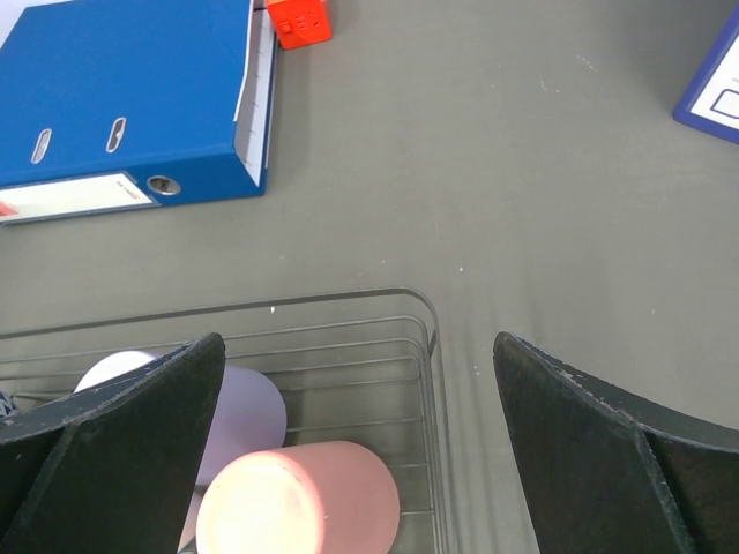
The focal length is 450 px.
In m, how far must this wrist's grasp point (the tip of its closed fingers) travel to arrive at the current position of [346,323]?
0.236

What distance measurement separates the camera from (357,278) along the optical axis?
40.0 cm

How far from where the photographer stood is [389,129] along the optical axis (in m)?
0.457

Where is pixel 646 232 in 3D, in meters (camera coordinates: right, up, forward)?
(0.229, 0.040, 0.371)

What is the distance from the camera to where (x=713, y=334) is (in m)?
0.332

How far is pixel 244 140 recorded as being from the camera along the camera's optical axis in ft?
1.343

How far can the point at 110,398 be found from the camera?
89 mm

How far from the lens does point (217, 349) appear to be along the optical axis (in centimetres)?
14.4

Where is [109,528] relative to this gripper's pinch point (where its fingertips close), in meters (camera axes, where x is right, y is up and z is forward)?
(-0.044, -0.026, -0.066)

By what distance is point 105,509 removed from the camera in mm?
81

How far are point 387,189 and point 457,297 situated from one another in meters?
0.127

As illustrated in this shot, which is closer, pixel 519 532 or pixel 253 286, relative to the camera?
pixel 519 532

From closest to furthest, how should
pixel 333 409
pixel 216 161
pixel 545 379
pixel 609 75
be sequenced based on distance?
pixel 545 379, pixel 333 409, pixel 216 161, pixel 609 75

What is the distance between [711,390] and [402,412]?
221 millimetres

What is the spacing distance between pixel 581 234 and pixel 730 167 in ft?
0.460

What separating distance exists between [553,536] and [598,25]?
1.713 feet

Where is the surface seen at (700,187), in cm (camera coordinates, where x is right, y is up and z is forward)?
(27.9, 7.9, 37.8)

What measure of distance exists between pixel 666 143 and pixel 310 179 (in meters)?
0.329

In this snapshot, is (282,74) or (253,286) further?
(282,74)

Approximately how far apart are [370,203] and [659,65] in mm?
311

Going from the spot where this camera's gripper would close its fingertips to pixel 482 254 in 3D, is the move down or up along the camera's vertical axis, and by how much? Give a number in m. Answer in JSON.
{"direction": "up", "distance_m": 0.043}

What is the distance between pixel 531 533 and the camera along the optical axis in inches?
11.95

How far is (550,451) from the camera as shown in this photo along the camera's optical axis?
0.344 feet

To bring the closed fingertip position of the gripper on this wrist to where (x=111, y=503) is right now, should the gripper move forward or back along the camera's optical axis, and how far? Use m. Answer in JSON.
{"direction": "back", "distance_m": 0.066}

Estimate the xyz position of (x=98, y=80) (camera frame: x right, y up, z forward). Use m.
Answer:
(-0.277, 0.205, 0.458)

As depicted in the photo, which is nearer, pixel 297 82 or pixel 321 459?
pixel 321 459

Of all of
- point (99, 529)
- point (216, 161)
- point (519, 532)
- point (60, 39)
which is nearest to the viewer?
point (99, 529)
